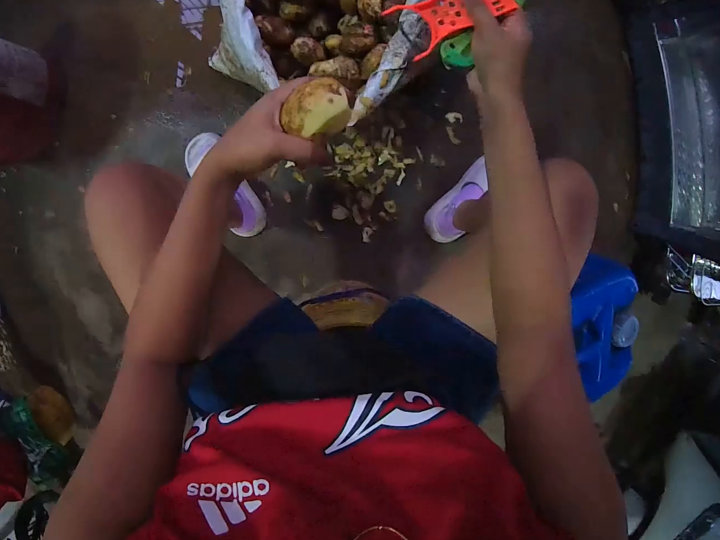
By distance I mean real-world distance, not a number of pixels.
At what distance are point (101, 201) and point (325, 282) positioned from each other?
0.568 m

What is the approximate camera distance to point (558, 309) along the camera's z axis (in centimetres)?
26.4

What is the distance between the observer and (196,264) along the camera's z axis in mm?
274

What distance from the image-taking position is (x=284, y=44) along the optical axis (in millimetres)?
503

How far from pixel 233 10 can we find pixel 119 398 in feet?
1.922

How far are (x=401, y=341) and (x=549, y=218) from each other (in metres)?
0.195

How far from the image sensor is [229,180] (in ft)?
0.919

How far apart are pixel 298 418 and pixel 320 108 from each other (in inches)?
9.49

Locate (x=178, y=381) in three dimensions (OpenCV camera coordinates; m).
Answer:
(-0.163, 0.105, 0.270)

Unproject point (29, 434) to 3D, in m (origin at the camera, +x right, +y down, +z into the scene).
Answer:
(-0.984, 0.541, 0.586)

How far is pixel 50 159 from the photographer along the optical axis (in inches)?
26.90

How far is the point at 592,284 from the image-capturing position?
1.677 ft

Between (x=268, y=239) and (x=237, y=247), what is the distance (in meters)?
0.080

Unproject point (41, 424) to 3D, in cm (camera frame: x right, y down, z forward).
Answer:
(-95.8, 51.1, 63.1)

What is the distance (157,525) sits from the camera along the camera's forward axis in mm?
126

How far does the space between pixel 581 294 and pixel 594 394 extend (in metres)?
0.223

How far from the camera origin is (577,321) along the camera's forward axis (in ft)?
1.704

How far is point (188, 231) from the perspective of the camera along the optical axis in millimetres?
269
